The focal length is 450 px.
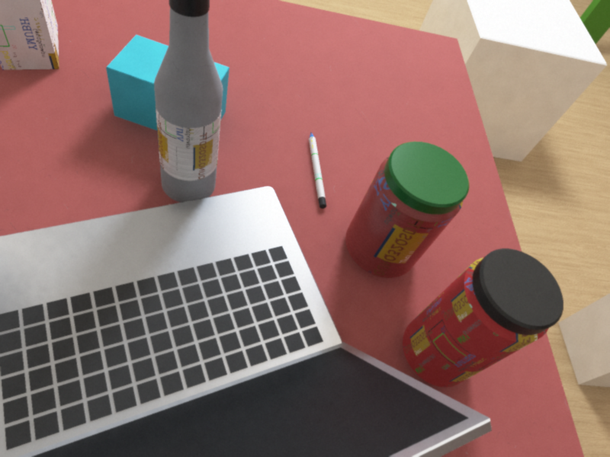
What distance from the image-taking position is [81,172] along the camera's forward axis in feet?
1.623

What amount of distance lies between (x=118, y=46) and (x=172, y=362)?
1.497 ft

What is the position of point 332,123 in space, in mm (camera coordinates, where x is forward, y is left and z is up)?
(625, -37, 145)

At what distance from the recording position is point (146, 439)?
0.320m

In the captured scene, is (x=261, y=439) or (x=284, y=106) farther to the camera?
(x=284, y=106)

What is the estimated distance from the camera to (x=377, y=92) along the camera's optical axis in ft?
2.250

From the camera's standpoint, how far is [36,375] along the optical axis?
1.192ft

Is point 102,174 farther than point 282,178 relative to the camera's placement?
No

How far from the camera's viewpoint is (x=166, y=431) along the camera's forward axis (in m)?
0.326

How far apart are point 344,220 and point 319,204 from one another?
35 mm

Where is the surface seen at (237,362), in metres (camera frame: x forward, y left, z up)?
(0.403, 0.060, -0.119)

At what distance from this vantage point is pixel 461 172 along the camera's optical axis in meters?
0.423

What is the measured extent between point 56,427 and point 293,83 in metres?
0.509

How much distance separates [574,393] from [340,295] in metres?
1.209

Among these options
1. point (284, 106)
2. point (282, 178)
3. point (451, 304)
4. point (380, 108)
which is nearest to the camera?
point (451, 304)

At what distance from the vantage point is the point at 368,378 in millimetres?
347

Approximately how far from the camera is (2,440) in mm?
336

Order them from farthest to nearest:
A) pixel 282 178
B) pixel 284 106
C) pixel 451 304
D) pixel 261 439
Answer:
pixel 284 106 → pixel 282 178 → pixel 451 304 → pixel 261 439

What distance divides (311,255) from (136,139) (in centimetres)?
25.0

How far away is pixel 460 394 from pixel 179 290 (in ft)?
0.957

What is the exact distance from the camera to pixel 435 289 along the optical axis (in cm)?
50.8

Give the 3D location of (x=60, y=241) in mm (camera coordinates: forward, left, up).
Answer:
(432, 234, -13)
